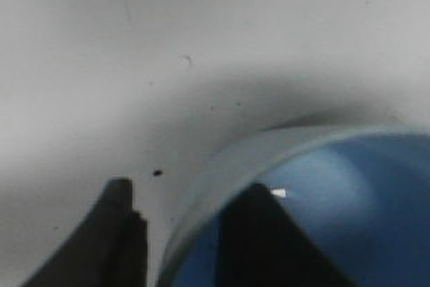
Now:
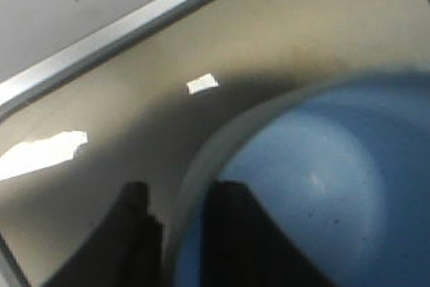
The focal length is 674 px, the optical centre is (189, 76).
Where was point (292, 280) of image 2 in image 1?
on the gripper
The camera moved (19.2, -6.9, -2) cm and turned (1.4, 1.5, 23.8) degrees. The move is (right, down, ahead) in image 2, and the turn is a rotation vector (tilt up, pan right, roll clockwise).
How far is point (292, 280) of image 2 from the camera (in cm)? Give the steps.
Same point in image 1: it moves with the camera, so can't triangulate
Depth by eye ≈ 8.7 cm
